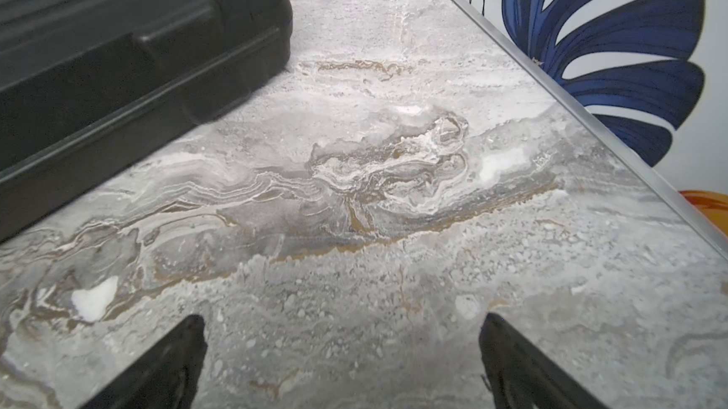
Prompt: How far ahead, along the approach direction, is the ribbed black plastic case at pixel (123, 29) from the gripper fingers?
Response: 8 centimetres.

Prompt: Checking alignment with the ribbed black plastic case: does the arm go left or right?
Response: Left.

